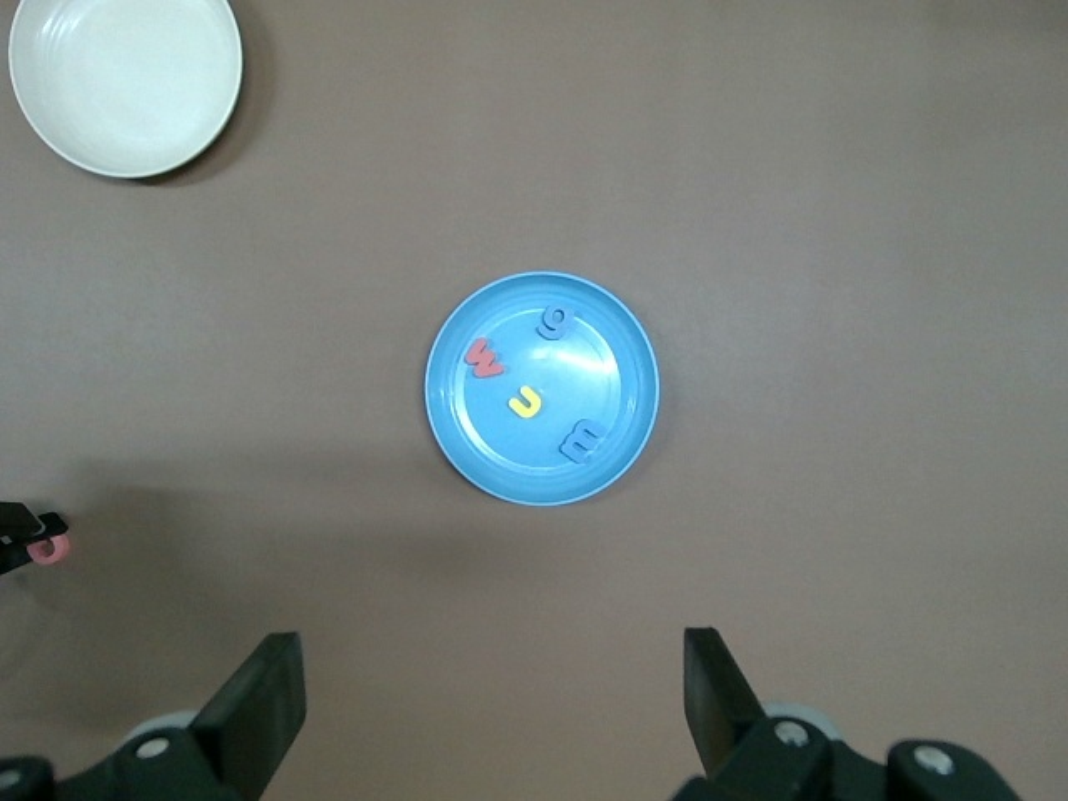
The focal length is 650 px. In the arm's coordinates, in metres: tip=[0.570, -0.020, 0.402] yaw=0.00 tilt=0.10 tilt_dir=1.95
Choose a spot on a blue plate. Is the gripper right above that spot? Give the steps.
Blue plate: at (543, 379)
Spot straight below the gripper: (538, 463)
Error right in the picture ~ 0.005 m
Error up in the picture ~ 0.072 m
Picture right, in the arm's axes = (cos(yaw), sin(yaw)) = (cos(0.00), sin(0.00)) = (1.000, 0.000)
Picture up, in the arm's axes = (-sin(yaw), cos(yaw)) = (0.000, 1.000)
Move = error right * picture right + error up * picture up = 0.005 * (1.000, 0.000) + 0.072 * (0.000, 1.000) = (0.005, 0.072) m
Target = tip + move = (0.570, -0.020) + (0.005, 0.072) = (0.575, 0.052) m
Distance to move = sqrt(0.005**2 + 0.072**2) = 0.072 m
Lined up (within 0.02 m)? 0.072 >= 0.02, so no
